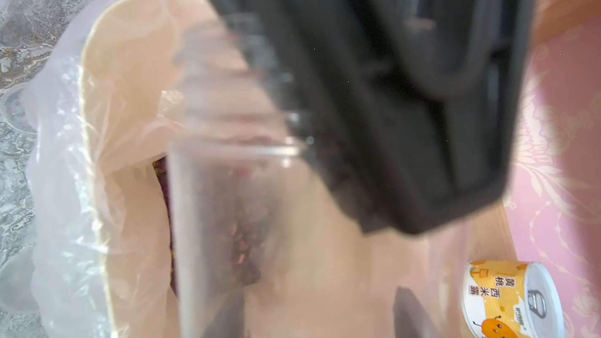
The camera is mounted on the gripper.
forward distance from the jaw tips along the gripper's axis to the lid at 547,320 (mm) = 105
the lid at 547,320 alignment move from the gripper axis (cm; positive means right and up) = [21, -16]
